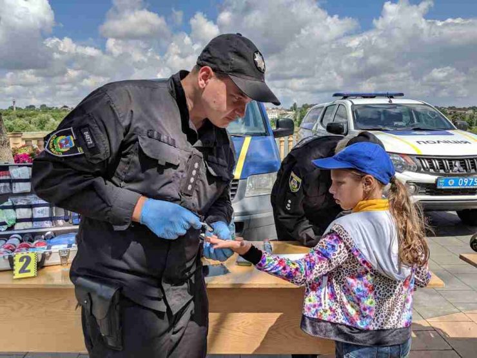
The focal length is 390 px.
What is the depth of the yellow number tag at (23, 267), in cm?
211.3
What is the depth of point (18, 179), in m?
2.957
